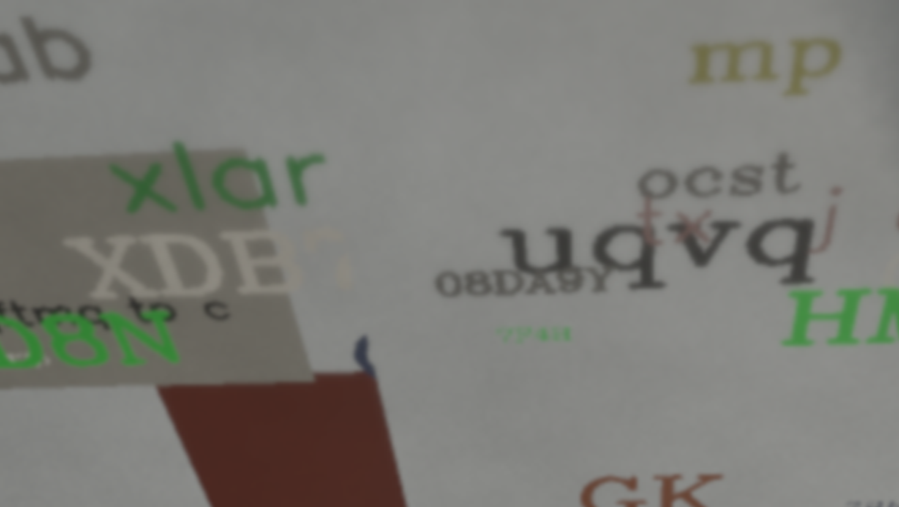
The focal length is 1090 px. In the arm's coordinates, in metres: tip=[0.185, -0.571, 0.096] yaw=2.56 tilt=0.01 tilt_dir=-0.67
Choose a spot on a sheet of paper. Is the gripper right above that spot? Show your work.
Sheet of paper: pixel (475, 126)
Where the gripper would land: (494, 279)
Gap right in the image ≈ -0.002 m
Gap up in the image ≈ 0.020 m
Image right, in the arm's axes = (cos(yaw), sin(yaw)) = (cos(2.56), sin(2.56)) = (-0.836, 0.549)
Image up, in the arm's axes = (-sin(yaw), cos(yaw)) = (-0.549, -0.836)
Move = gap right * image right + gap up * image up = -0.002 * (-0.836, 0.549) + 0.020 * (-0.549, -0.836) = (-0.009, -0.018) m
Goal = tip + move = (0.185, -0.571) + (-0.009, -0.018) = (0.176, -0.589) m
Distance to move = sqrt((-0.009)^2 + (-0.018)^2) = 0.02012 m
Lined up (within 0.02 m)? 0.02012 >= 0.02, so no
